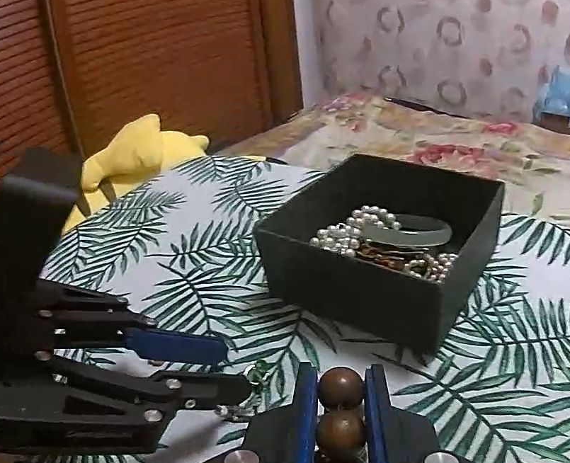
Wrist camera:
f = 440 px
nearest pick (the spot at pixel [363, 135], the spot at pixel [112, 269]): The spot at pixel [112, 269].
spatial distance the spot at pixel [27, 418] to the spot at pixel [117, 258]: 277 millimeters.
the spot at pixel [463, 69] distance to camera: 1907 millimeters.
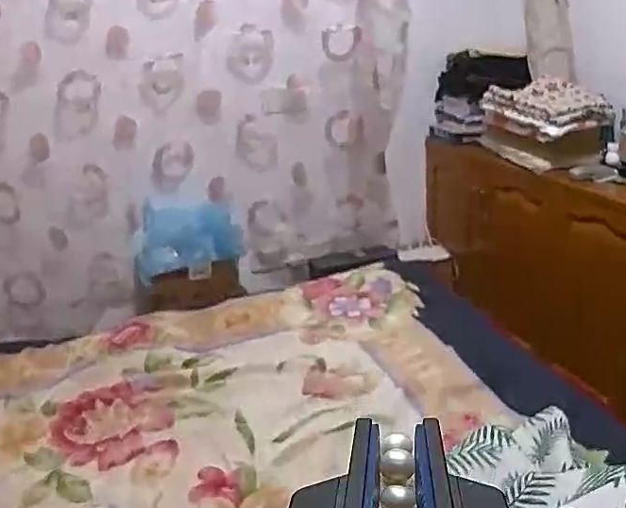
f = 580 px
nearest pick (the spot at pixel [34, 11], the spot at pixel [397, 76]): The spot at pixel [34, 11].
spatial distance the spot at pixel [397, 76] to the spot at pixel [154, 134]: 923 millimeters.
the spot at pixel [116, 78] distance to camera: 1842 millimeters.
